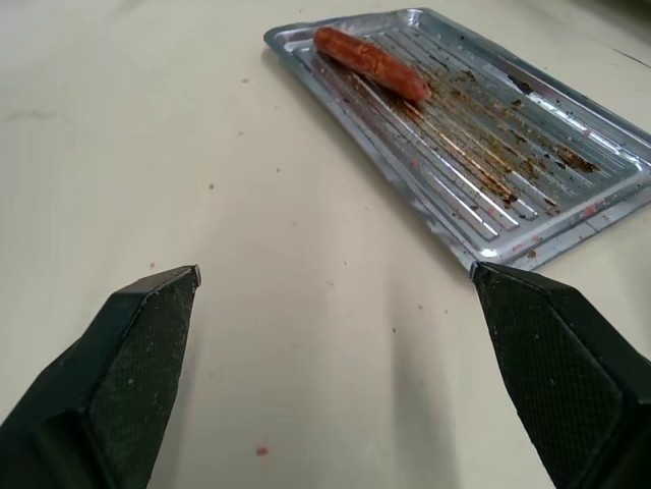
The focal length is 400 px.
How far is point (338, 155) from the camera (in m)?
0.234
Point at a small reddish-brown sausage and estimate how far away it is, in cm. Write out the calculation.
Pixel: (364, 58)
Endpoints: (366, 76), (380, 50)
Span in the image = √((380 − 366)² + (76 − 50)²) = 30 px
Real span ≈ 1.8 cm
Distance = focal length × real span / span in the image = 400 × 1.8 / 30 = 24.0 cm
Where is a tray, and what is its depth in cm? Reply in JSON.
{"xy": [512, 165], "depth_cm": 22.1}
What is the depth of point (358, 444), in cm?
13.8
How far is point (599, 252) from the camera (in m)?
0.186
